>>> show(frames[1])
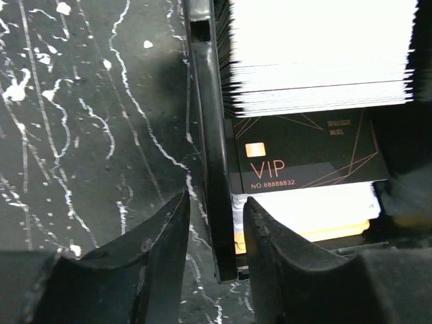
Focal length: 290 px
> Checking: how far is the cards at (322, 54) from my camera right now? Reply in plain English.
I'd estimate 13.0 centimetres.
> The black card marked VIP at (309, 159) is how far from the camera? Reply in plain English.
I'd say 17.5 centimetres.
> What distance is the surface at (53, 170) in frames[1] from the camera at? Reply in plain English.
The depth is 18.7 centimetres.
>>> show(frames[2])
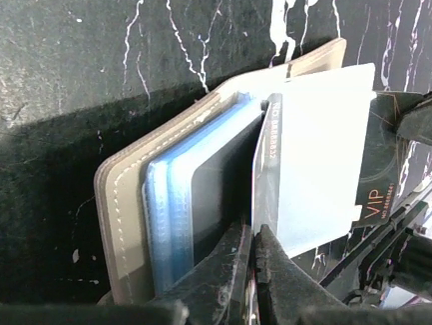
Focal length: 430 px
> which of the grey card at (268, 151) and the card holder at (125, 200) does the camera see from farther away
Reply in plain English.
It's the grey card.
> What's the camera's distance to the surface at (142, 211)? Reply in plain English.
Looks like 11.7 centimetres.
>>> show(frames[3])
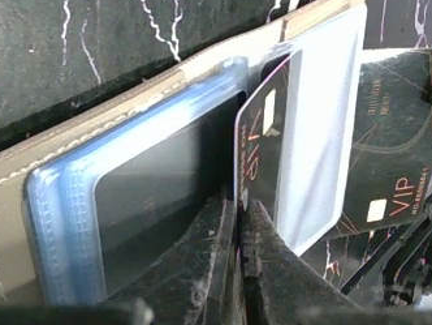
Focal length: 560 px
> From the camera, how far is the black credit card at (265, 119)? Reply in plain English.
15.5 centimetres.
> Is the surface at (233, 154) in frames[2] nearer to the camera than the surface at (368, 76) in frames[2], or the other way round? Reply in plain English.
It's the surface at (233, 154) in frames[2].
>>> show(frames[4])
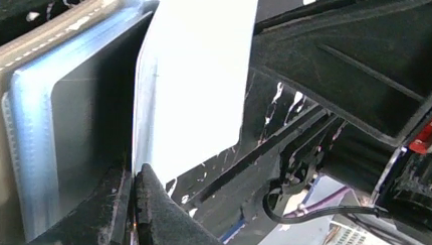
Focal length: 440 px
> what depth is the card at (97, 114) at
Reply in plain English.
That's 12.7 centimetres.
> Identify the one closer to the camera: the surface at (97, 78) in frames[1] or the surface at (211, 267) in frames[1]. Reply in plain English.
The surface at (97, 78) in frames[1] is nearer the lens.
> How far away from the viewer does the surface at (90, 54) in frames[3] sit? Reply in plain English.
It's 11.4 centimetres away.
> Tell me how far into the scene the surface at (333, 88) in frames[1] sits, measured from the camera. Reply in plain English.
Somewhere near 13.5 centimetres.
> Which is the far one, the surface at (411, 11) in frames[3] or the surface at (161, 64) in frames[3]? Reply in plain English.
The surface at (411, 11) in frames[3] is the farther one.
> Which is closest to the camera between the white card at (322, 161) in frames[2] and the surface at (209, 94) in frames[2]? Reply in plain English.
The surface at (209, 94) in frames[2] sits closer.
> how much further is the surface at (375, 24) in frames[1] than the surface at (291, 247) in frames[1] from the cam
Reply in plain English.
Looks like 4.9 centimetres.
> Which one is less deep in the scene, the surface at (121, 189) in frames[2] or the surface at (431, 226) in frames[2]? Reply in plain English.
That's the surface at (121, 189) in frames[2].
